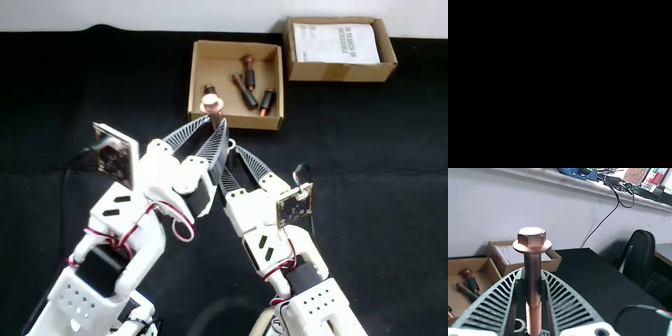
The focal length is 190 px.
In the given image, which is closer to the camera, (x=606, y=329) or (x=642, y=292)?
(x=606, y=329)

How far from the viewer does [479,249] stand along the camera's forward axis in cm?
60.6

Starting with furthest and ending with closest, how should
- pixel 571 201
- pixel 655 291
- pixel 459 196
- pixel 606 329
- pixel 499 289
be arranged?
pixel 655 291, pixel 571 201, pixel 459 196, pixel 499 289, pixel 606 329

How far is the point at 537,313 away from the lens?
0.137 meters

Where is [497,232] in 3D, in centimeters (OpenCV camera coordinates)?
(-20.7, -6.3, 61.3)

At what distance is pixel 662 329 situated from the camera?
630 mm

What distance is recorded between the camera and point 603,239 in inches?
40.28

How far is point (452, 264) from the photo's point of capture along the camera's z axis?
50.4cm

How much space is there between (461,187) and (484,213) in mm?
95

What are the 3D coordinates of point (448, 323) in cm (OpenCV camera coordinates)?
(-21.2, 13.6, 35.4)

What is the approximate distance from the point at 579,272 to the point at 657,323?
0.308 meters

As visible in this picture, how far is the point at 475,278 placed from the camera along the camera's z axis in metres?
0.532

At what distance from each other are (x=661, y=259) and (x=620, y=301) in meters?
0.724

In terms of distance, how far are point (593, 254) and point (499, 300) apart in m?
0.963

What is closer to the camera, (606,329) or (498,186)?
(606,329)

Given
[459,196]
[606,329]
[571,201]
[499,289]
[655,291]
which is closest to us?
[606,329]

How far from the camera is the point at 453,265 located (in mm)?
506

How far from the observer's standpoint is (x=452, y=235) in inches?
20.80

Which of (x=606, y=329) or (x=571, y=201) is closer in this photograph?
(x=606, y=329)

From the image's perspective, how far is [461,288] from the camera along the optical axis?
480 millimetres

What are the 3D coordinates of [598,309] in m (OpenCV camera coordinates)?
(0.117, 0.174, 0.589)

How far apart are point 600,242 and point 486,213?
649 mm

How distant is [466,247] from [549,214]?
1.018 ft
